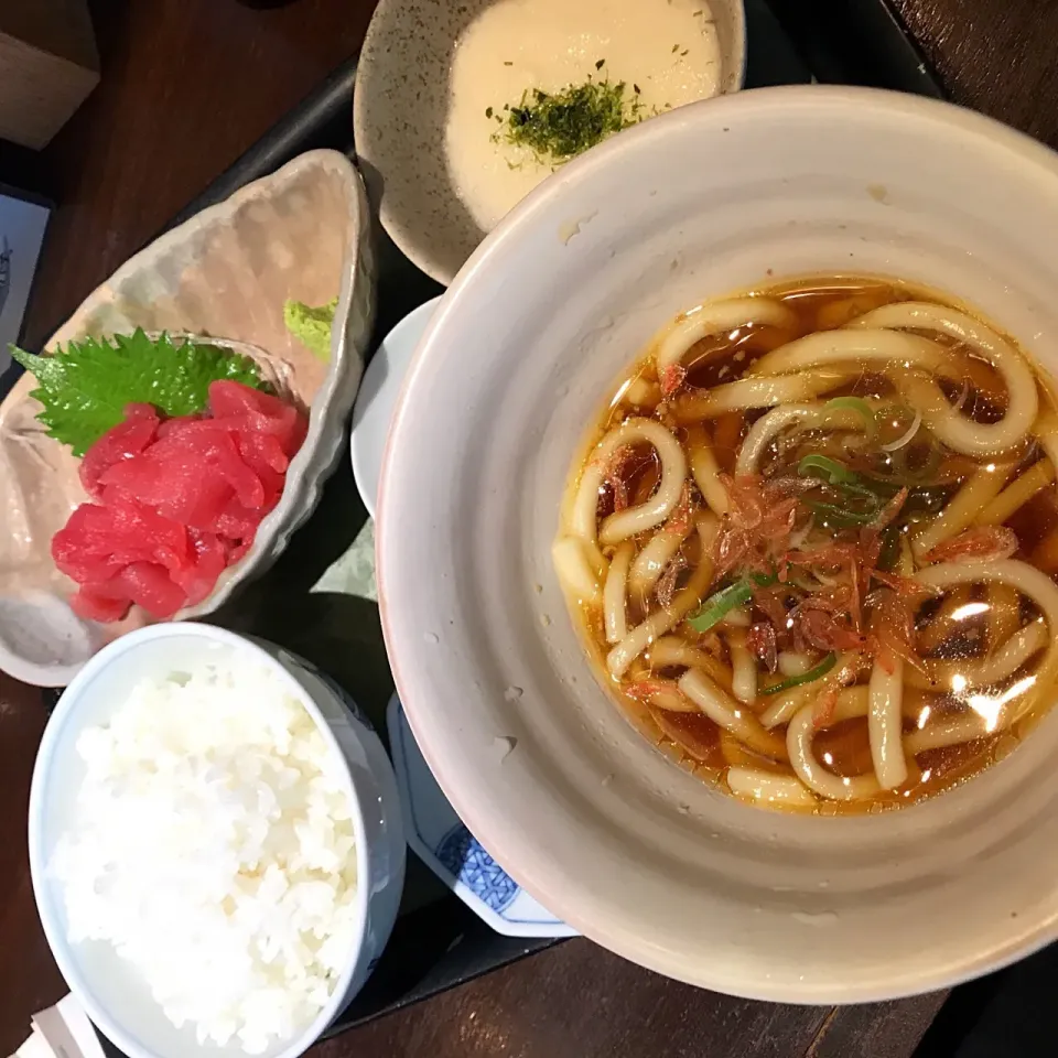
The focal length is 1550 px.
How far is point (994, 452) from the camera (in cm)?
37.6
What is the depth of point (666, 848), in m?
0.354
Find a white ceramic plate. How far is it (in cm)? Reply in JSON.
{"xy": [382, 399], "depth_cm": 45.6}
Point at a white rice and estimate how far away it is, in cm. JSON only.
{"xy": [215, 852], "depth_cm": 43.0}
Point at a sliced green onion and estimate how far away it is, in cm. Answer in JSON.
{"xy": [727, 601], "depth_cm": 38.9}
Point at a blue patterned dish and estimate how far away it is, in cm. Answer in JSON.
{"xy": [459, 844], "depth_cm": 43.7}
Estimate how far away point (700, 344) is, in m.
0.391
